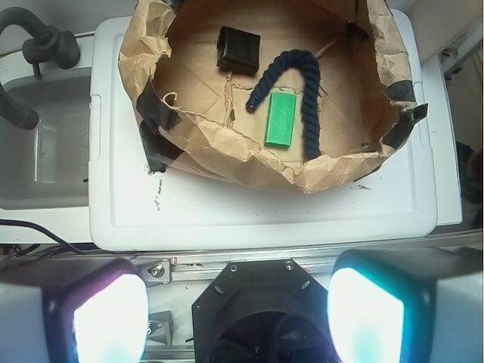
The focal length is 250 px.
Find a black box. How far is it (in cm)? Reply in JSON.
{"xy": [240, 51], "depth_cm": 27.0}
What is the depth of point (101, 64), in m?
0.297
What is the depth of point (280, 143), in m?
0.277
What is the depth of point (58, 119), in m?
0.311
